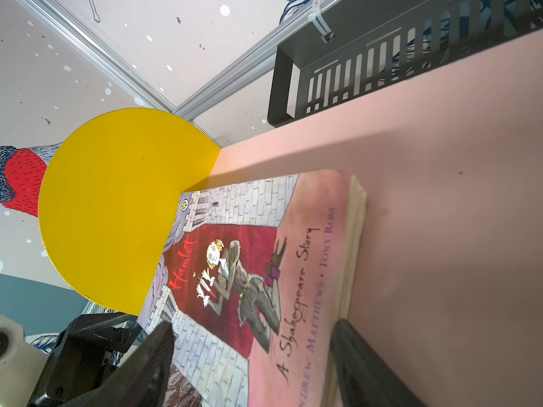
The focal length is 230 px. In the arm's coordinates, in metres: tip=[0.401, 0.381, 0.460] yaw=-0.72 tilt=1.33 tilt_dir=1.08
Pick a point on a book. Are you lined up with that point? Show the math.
Book: at (251, 286)
Spot straight below the gripper: (288, 345)
Offset right in the picture ≈ -0.021 m
Offset up in the picture ≈ 0.032 m
Picture right, in the arm's axes = (cos(yaw), sin(yaw)) = (cos(-0.72), sin(-0.72)) = (0.752, -0.659)
Picture up, in the arm's axes = (-sin(yaw), cos(yaw)) = (0.659, 0.752)
Move = offset right × picture right + offset up × picture up = -0.021 × (0.752, -0.659) + 0.032 × (0.659, 0.752) = (0.005, 0.038) m
New position = tip + move = (0.401, 0.381) + (0.005, 0.038) = (0.406, 0.419) m
Length of the move = √(0.005² + 0.038²) = 0.038 m
Lined up (within 0.02 m)? 0.038 ≥ 0.02, so no
